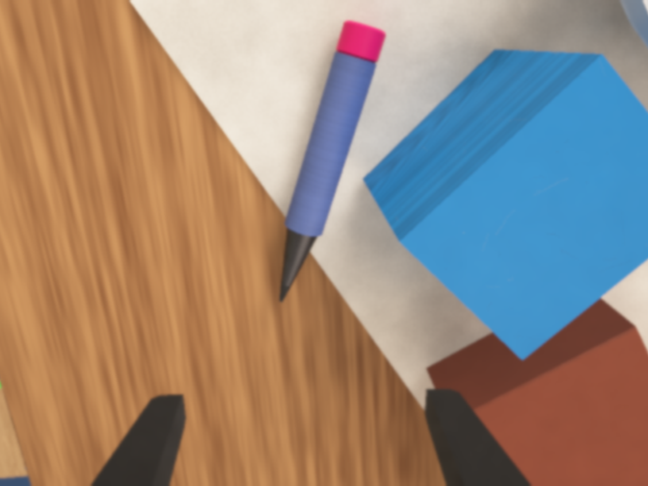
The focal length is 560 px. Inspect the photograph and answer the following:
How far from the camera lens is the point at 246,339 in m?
0.268

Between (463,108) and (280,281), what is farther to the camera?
(280,281)

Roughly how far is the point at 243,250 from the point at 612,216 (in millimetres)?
147

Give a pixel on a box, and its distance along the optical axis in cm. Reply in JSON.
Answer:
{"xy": [578, 405], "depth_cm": 23.9}

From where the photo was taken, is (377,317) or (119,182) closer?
(119,182)

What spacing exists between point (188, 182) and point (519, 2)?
153 millimetres

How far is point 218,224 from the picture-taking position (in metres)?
0.247

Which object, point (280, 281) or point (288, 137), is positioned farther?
point (280, 281)

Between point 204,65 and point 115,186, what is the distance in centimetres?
6.5

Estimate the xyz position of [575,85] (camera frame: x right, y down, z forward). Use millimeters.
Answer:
(68, -43, 156)

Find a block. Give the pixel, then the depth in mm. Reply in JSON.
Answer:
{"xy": [536, 191], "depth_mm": 165}

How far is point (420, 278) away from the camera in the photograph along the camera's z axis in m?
0.261

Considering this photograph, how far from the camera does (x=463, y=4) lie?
0.727ft

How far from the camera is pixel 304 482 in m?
0.300

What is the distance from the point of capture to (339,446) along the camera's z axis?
293mm

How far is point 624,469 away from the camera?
0.253 m

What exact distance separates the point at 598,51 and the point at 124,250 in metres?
0.218

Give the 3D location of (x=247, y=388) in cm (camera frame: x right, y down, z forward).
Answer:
(-3.8, 7.3, 27.7)

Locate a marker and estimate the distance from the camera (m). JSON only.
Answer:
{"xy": [330, 143], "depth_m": 0.219}

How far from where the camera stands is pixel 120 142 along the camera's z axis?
0.231 meters
